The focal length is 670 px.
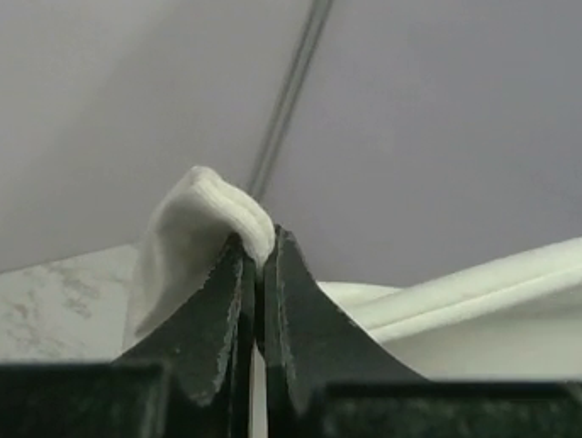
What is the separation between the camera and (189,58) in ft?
3.35

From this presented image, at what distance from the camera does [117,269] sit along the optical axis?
1115 millimetres

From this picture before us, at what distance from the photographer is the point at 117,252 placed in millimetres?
1152

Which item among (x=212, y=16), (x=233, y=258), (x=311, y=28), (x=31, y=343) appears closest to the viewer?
(x=233, y=258)

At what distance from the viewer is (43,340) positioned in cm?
94.0

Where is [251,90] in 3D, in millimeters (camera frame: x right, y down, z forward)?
(-70, -228, 1166)

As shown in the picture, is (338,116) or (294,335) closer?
(294,335)

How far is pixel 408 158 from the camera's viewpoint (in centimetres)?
108.9

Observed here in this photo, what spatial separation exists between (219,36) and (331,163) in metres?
0.31

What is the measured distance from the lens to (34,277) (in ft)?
3.39

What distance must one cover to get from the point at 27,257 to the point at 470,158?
70.5cm

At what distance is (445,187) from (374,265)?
0.666 ft

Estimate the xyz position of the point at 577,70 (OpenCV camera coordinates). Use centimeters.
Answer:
(38.5, -20.0, 88.8)

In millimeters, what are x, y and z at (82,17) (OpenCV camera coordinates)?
(-276, -265, 848)

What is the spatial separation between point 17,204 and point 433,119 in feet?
2.12

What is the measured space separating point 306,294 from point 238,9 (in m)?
0.99

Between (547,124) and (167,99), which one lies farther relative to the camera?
(167,99)

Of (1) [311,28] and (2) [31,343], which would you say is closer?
(2) [31,343]

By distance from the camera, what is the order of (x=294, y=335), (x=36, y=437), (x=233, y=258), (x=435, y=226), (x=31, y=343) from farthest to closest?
(x=435, y=226) > (x=31, y=343) > (x=233, y=258) > (x=294, y=335) > (x=36, y=437)

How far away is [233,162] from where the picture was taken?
1249mm

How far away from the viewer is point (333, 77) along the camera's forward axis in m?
1.16

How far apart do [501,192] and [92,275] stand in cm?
65.4

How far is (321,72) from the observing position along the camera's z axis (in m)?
1.17
